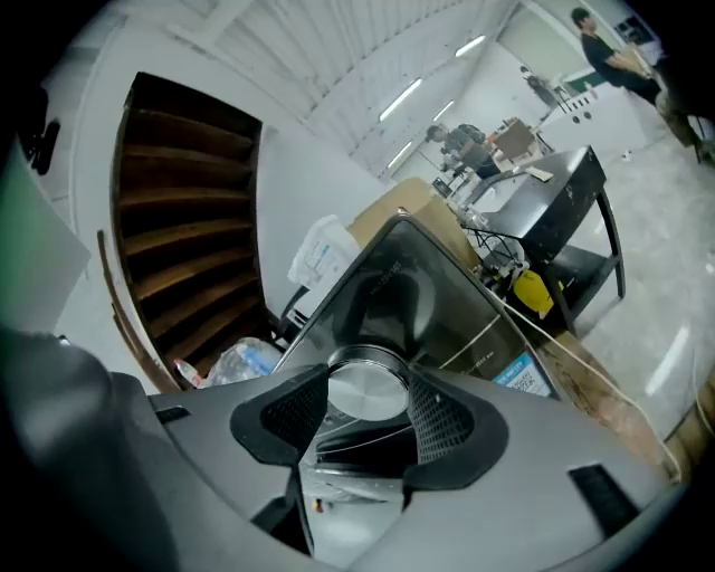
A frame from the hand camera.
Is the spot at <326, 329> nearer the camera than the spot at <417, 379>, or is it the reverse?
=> the spot at <417, 379>
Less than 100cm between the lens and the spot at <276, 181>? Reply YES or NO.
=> NO
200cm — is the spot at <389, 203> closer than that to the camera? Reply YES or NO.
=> YES
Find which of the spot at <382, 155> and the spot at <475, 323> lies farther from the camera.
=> the spot at <382, 155>
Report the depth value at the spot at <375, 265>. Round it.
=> about 9cm
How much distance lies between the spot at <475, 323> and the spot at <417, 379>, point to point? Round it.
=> about 5cm
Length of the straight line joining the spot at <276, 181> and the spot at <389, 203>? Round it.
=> about 125cm
